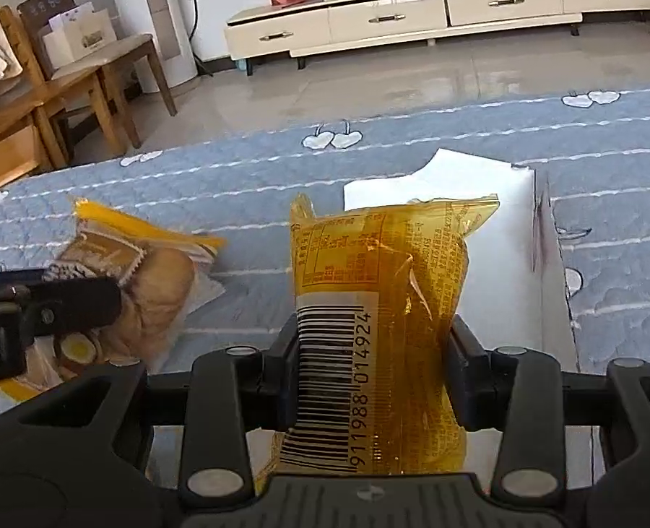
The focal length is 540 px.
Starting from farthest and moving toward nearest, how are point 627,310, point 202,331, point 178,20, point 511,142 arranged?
point 178,20 > point 511,142 > point 202,331 > point 627,310

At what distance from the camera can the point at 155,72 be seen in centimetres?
257.5

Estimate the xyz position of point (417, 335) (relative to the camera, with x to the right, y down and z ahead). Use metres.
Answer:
(0.019, 0.015, 0.112)

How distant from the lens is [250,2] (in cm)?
262.3

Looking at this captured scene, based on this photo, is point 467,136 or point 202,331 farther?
point 467,136

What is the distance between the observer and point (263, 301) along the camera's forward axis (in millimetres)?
367

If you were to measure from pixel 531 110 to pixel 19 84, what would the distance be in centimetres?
223.9

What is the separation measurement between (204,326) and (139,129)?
2.229 meters

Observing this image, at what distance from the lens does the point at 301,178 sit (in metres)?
0.501

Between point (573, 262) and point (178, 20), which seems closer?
point (573, 262)

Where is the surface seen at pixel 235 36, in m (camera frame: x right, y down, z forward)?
(-0.486, -1.161, 2.616)

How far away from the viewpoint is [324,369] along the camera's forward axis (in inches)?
4.36

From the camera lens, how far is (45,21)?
7.313ft

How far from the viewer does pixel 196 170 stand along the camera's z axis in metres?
0.572

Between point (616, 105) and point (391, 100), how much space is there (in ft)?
4.816

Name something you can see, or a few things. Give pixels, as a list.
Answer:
- yellow pack (380,266)
- box (515,202)

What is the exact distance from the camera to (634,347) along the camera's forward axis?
10.05 inches

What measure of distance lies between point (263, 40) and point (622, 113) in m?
2.425
